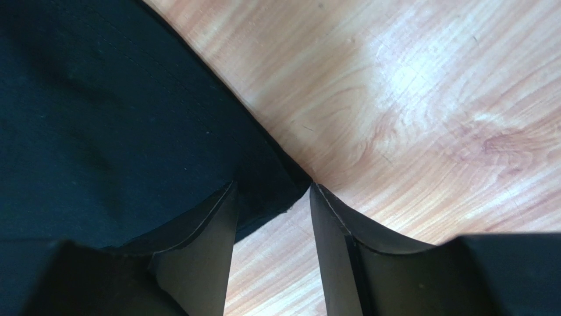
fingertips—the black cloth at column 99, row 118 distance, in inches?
4.0
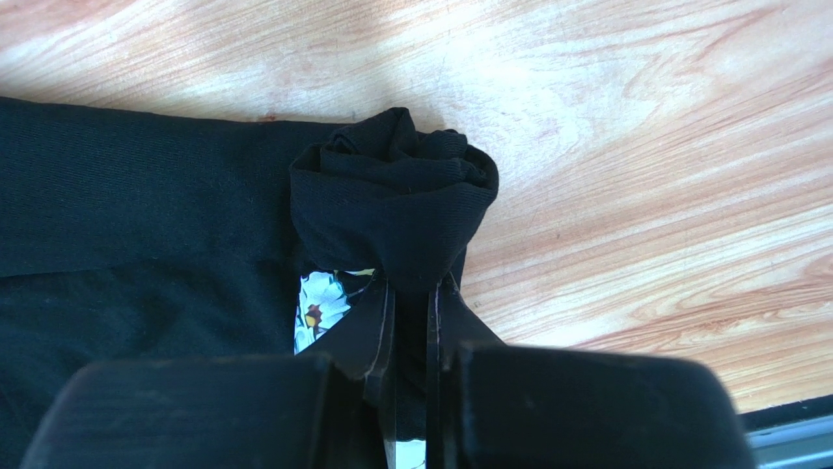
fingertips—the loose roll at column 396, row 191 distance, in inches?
1.4
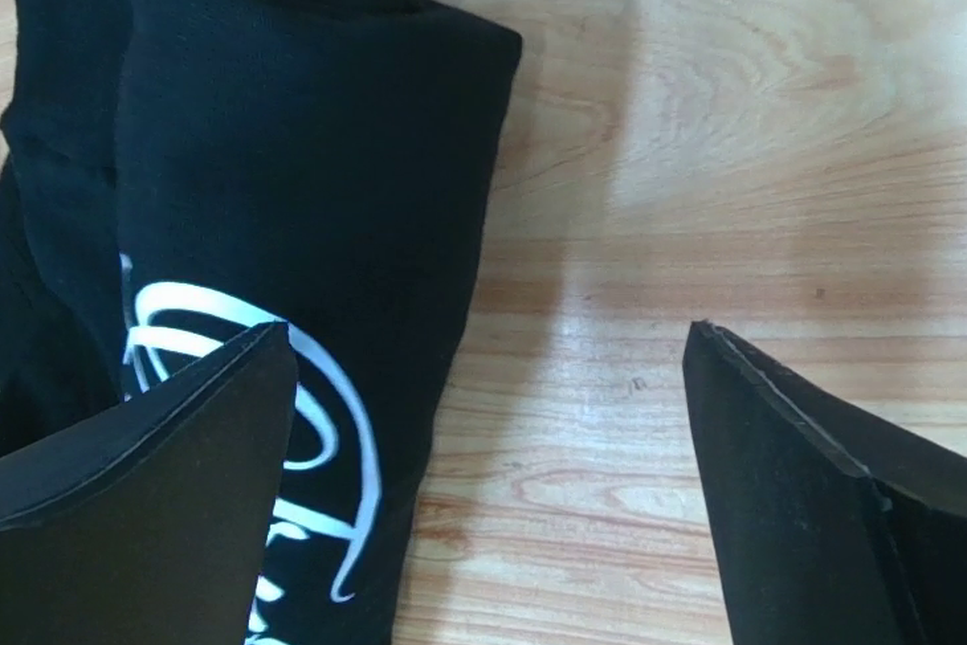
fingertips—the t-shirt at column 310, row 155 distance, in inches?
2.0
